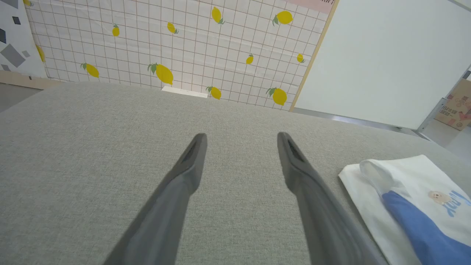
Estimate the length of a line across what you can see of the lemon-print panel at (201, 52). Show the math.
Real size ≈ 124.8 cm
Edges: (42, 49), (311, 55)
Size in pixels = √((311 - 42)² + (55 - 49)²) = 269 px
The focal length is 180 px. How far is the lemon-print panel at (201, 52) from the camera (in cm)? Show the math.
Distance from the camera = focal length × real size / size in pixels = 180 × 124.8 / 269 = 83.5 cm
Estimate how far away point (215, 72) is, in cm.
87.4
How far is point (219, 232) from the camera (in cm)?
17.3
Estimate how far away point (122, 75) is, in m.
0.870
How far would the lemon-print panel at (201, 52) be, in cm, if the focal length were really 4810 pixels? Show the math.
Distance from the camera = focal length × real size / size in pixels = 4810 × 124.8 / 269 = 2231.6 cm
